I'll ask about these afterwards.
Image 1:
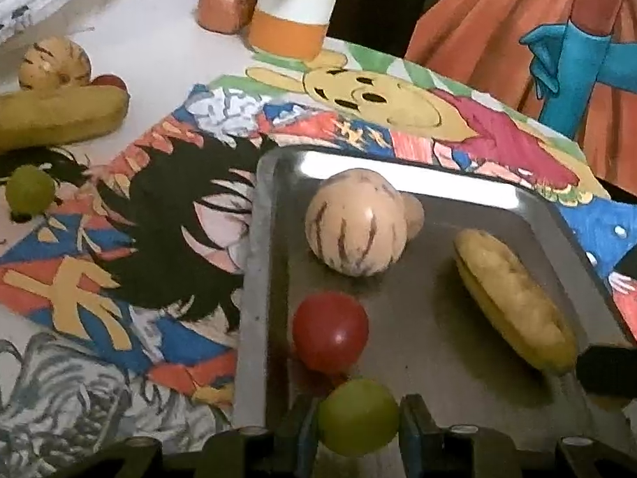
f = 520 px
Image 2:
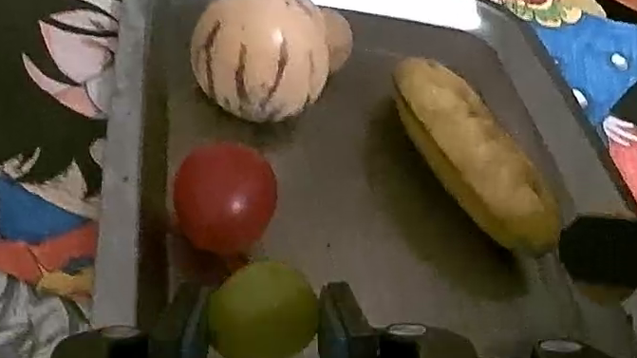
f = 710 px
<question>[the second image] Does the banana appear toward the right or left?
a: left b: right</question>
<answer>b</answer>
